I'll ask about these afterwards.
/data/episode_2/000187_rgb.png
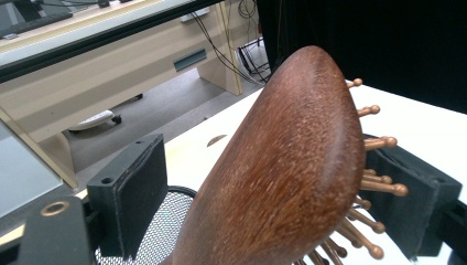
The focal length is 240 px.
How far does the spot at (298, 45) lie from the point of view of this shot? roughly 1.34 m
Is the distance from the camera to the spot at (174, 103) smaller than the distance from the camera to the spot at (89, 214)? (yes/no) no
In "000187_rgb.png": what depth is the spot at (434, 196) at roughly 0.07 m
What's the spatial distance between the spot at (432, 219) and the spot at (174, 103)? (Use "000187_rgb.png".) roughly 1.85 m
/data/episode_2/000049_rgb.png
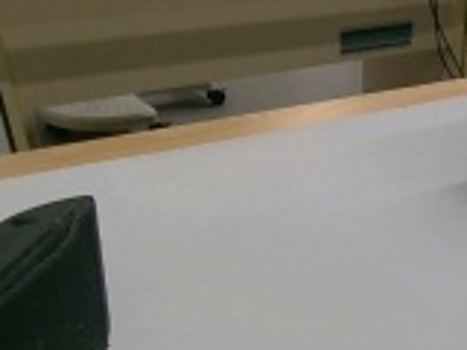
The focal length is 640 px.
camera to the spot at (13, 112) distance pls roughly 1.45 m
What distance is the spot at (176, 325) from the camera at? roughly 0.29 m
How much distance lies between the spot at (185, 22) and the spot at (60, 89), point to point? roughly 0.32 m
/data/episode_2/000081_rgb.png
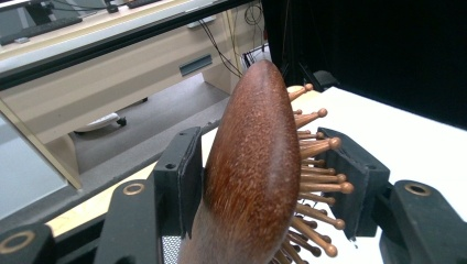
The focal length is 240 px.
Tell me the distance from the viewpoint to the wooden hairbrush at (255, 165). roughly 0.07 m
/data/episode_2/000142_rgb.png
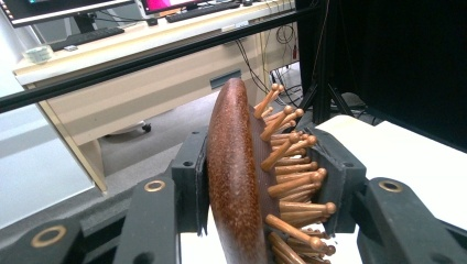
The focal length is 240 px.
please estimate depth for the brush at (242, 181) roughly 0.07 m
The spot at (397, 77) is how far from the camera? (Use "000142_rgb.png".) roughly 1.20 m
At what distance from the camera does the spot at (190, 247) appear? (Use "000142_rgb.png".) roughly 0.33 m
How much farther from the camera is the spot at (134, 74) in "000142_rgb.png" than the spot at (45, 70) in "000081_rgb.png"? 0.41 m
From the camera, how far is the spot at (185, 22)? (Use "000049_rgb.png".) roughly 1.49 m
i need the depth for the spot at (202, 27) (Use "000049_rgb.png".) roughly 1.50 m
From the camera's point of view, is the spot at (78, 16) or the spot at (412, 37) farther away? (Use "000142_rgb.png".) the spot at (78, 16)
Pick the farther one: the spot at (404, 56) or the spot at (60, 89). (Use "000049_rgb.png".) the spot at (404, 56)
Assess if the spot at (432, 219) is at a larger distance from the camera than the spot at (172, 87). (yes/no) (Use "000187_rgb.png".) no
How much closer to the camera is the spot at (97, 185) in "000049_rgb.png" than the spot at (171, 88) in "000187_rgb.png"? 1.61 m
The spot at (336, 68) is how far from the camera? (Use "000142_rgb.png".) roughly 1.36 m
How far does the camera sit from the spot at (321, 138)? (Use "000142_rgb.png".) roughly 0.10 m
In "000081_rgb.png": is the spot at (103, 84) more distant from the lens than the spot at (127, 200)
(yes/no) yes
